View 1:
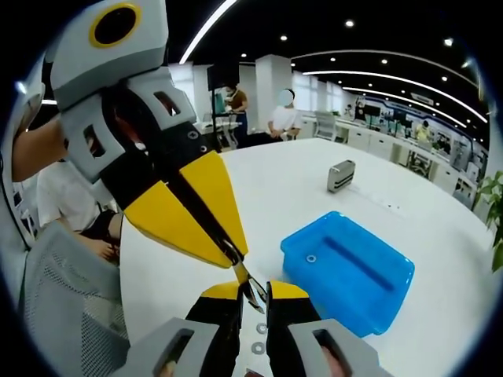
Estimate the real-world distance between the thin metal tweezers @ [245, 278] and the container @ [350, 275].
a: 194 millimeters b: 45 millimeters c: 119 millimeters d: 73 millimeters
a
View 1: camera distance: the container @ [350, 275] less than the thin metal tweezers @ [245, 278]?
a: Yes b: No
b
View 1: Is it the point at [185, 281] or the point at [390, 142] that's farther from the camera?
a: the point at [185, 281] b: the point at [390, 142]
b
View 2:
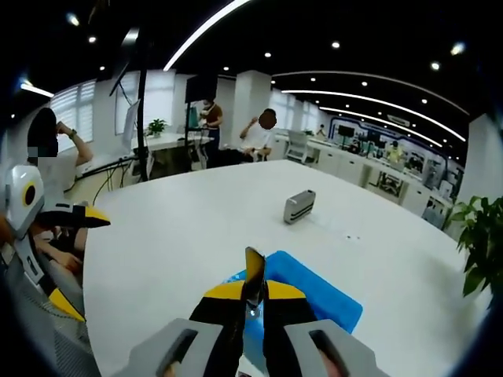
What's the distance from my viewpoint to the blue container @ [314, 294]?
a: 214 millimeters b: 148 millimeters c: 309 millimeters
a
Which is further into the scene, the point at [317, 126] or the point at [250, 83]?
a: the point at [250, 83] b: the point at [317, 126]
b
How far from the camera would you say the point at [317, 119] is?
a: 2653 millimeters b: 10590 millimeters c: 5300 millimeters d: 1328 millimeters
c
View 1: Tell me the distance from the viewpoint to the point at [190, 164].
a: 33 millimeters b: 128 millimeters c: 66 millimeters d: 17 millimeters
c
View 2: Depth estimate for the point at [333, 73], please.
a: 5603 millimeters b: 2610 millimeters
b
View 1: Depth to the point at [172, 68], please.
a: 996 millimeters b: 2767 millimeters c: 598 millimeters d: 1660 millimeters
b
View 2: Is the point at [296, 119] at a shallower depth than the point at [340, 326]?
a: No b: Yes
a
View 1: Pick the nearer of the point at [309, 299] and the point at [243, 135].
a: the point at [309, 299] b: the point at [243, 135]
a
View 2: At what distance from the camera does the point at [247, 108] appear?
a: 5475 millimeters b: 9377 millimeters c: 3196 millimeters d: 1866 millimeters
c
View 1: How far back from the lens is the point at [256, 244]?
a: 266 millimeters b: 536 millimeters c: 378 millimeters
a
